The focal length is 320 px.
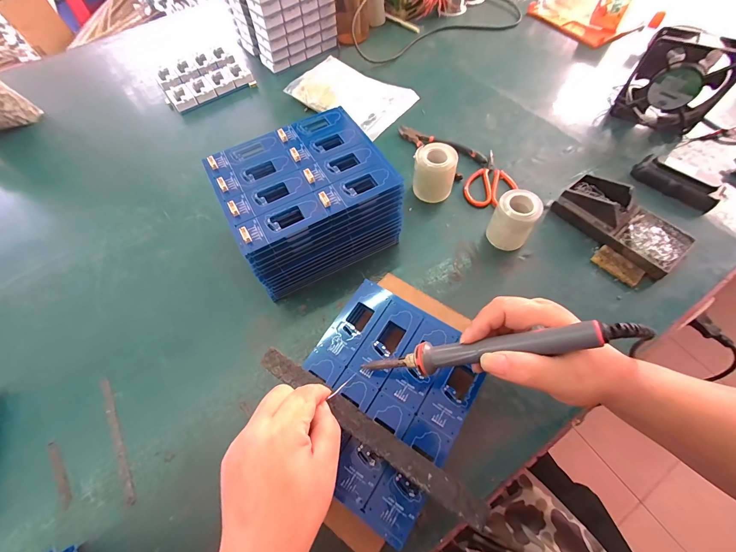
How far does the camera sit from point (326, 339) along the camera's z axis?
1.136ft

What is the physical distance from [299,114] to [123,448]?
22.66 inches

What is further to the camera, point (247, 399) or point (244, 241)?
point (247, 399)

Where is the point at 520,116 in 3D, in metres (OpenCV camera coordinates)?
(0.271, -0.284, 0.573)

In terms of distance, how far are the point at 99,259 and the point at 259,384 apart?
0.322 meters

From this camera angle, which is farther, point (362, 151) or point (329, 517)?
point (362, 151)

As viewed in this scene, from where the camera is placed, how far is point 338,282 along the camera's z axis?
0.433 metres

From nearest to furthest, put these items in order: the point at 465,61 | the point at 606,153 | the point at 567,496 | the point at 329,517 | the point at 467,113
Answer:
the point at 329,517
the point at 567,496
the point at 606,153
the point at 467,113
the point at 465,61

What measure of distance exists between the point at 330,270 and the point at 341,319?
0.296ft

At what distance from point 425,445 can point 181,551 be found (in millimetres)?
254

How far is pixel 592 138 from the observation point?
0.535 meters

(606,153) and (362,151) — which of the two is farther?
(606,153)

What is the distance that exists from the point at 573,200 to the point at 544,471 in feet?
1.309

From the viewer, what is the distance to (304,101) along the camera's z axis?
0.601 metres

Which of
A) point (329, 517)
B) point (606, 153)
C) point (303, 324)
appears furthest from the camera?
point (606, 153)

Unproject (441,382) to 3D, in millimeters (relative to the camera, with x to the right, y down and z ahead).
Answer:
(73, 106, 321)

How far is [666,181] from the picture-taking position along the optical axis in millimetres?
461

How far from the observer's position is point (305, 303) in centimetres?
42.1

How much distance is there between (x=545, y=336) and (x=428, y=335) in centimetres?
13.2

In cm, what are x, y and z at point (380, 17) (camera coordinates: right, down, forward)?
(2.8, -59.3, 73.9)

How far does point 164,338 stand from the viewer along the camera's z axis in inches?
16.18

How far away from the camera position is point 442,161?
0.445 m

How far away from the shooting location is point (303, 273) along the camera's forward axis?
405 millimetres
